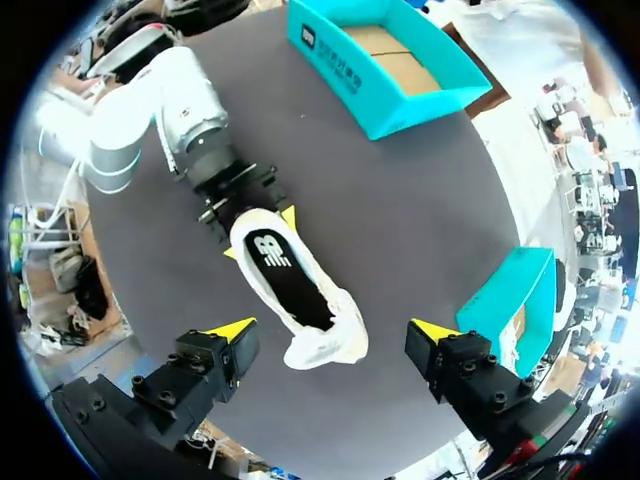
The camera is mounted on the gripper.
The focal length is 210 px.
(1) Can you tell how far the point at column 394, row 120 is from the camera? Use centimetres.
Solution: ~28.1 centimetres
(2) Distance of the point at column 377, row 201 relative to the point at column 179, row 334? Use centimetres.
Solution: ~45.5 centimetres
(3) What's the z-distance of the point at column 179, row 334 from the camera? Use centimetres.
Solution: ~30.0 centimetres
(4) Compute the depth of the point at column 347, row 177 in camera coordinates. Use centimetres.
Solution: ~35.0 centimetres
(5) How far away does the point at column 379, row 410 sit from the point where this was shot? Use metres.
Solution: ~0.385 metres
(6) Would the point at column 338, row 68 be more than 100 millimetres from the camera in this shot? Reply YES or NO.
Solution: YES
